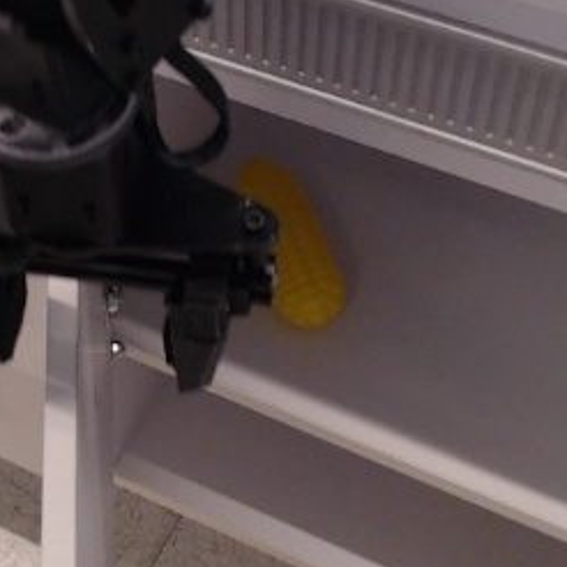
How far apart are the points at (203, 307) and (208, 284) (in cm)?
0.6
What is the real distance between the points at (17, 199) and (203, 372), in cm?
8.0
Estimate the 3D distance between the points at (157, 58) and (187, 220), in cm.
5.6
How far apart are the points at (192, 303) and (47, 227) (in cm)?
4.2
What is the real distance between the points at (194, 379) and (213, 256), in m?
0.048
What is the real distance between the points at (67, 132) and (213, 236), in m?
0.056
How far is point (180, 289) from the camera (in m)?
0.358
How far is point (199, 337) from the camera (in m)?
0.366
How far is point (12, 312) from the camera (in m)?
0.405
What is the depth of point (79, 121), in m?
0.306
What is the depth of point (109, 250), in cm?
34.7
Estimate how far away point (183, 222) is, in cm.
34.8
